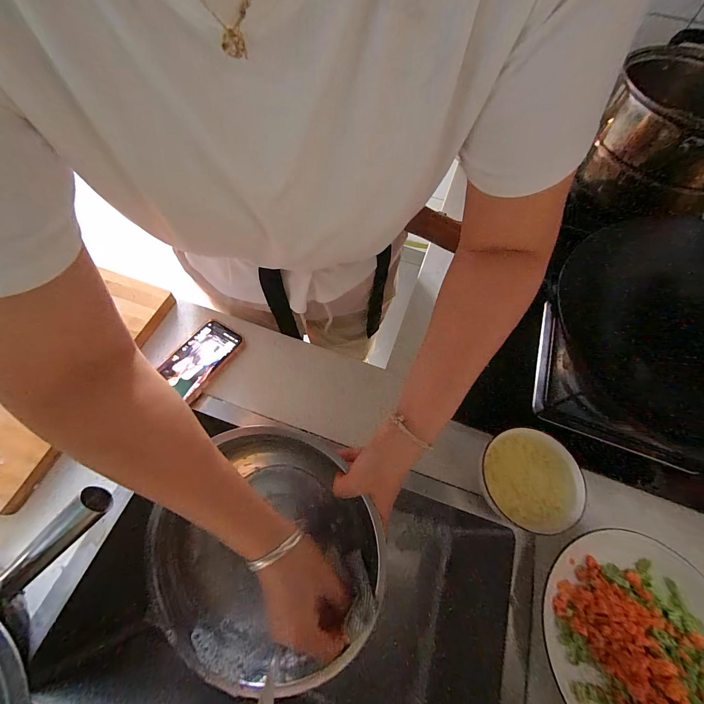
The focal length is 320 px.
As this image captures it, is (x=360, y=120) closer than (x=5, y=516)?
Yes

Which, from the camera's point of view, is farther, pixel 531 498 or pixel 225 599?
pixel 531 498

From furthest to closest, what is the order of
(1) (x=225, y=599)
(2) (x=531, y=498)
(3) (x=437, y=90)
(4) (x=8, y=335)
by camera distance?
(2) (x=531, y=498) > (1) (x=225, y=599) > (4) (x=8, y=335) > (3) (x=437, y=90)

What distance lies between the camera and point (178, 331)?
501mm

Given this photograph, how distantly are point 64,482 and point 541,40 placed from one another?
591 millimetres

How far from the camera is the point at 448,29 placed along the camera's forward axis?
141mm

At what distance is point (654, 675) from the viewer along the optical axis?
32.7cm

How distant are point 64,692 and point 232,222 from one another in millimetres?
476

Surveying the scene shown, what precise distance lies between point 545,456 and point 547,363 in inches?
6.40

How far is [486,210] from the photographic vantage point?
27.1 cm

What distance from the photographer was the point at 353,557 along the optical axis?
0.33m

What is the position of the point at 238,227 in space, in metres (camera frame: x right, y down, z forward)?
(-0.078, -0.085, 0.221)

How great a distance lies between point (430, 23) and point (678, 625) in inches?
23.16

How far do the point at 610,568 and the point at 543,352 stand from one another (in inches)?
11.14

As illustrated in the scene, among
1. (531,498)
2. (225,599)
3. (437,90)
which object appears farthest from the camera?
(531,498)

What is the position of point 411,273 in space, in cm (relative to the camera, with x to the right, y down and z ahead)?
(15.0, -19.7, 80.5)

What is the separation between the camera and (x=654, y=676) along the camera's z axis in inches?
12.86

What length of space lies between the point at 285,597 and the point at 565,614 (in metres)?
0.32

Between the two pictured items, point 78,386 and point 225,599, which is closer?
point 78,386

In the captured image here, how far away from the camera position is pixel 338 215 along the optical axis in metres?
0.22

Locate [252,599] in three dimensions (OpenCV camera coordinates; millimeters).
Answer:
(-103, 256, 334)

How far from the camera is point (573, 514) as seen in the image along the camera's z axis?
36.4cm

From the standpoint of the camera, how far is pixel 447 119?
17.6cm
